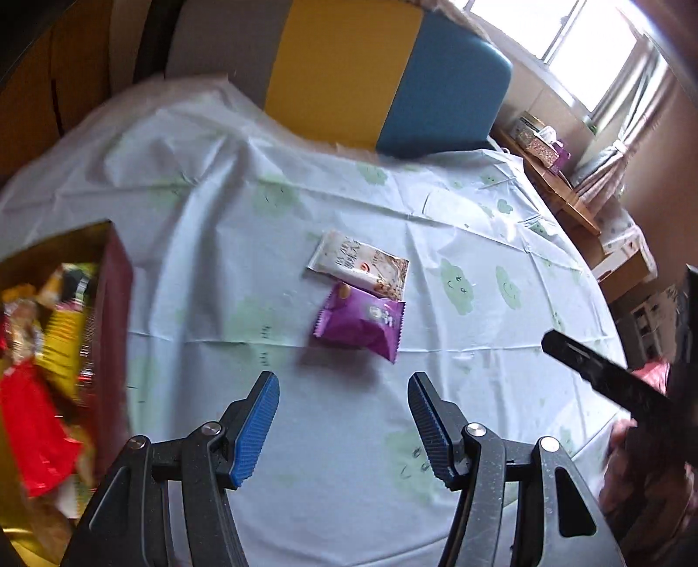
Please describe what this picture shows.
Two robotic grippers are positioned over a table with a pale patterned cover, on which a purple packet and a white packet lie near an open box of colourful packets.
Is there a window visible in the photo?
Yes, there is.
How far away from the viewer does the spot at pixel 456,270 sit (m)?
Approximately 0.287 metres.
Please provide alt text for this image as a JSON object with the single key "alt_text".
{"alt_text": "Black gripper fingers with blue pads reaching towards wrapped packets on a covered table, with an open box of packets on the left."}
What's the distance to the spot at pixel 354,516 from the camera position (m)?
Approximately 0.139 metres.
